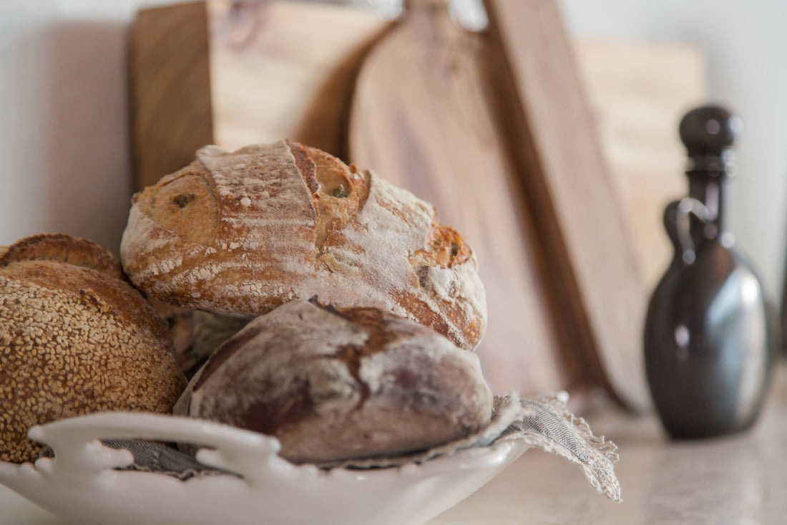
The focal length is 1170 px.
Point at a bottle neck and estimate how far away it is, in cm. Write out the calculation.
Location: (710, 202)
Endpoints: (700, 245), (707, 173)
Apparent span = √((707 − 700)² + (245 − 173)²) = 72 px
Physical span ≈ 5.8 cm
Distance from the camera = focal length × physical span ÷ apparent span = 1170 × 5.8 ÷ 72 = 94.2 cm
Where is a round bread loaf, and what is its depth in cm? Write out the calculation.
Location: (300, 242)
Endpoints: (130, 213), (476, 271)
Apparent span = √((476 − 130)² + (271 − 213)²) = 351 px
Physical span ≈ 19.1 cm
Distance from the camera = focal length × physical span ÷ apparent span = 1170 × 19.1 ÷ 351 = 63.7 cm
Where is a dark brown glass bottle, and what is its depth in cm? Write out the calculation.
Location: (708, 302)
Endpoints: (706, 106), (708, 437)
Apparent span = √((708 − 706)² + (437 − 106)²) = 331 px
Physical span ≈ 26.3 cm
Distance from the camera = focal length × physical span ÷ apparent span = 1170 × 26.3 ÷ 331 = 93.0 cm
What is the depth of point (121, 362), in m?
0.623
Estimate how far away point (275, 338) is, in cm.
58.1
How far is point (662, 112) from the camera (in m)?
1.226
